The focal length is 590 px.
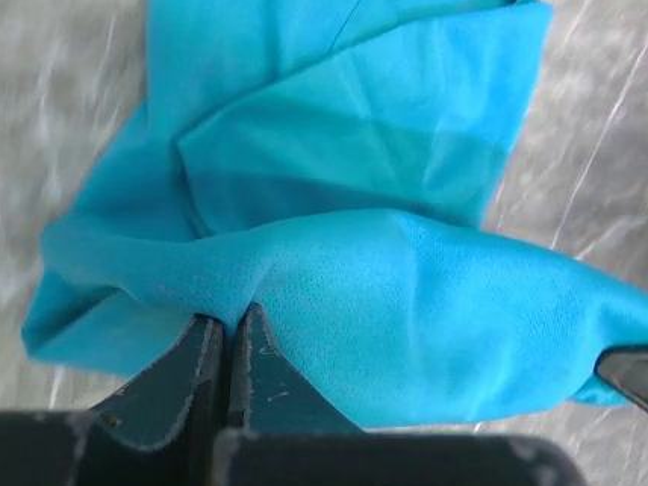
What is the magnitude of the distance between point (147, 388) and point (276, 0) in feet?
0.661

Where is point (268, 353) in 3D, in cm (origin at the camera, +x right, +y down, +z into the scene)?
(-1.0, 2.0, 10.6)

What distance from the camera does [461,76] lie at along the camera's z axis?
1.021 feet

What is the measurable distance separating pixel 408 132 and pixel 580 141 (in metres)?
0.162

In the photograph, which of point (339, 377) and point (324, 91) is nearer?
point (339, 377)

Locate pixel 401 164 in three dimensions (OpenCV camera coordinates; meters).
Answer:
(0.039, -0.040, 0.305)

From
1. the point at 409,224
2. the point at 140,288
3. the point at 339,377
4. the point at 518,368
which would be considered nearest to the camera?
the point at 140,288

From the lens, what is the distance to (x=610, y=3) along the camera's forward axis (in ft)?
1.256

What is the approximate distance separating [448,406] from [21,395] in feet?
0.554

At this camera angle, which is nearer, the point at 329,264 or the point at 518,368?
the point at 329,264

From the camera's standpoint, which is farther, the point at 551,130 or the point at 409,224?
the point at 551,130

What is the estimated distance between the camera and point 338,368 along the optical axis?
17.9 centimetres

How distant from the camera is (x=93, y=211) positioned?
0.729 feet

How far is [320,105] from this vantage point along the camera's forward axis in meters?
0.269

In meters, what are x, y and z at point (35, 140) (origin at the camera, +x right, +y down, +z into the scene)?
(-0.106, -0.038, 0.207)

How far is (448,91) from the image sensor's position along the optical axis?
30.9 cm

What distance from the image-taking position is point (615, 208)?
454 mm

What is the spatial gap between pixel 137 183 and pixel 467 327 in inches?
5.37

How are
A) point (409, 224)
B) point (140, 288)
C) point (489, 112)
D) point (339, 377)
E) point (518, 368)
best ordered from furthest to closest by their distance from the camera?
point (489, 112) → point (518, 368) → point (409, 224) → point (339, 377) → point (140, 288)

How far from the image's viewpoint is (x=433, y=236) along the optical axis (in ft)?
0.708

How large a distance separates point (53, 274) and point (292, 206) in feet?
0.351

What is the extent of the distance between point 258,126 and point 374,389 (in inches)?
4.84

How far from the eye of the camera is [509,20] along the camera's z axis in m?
0.317
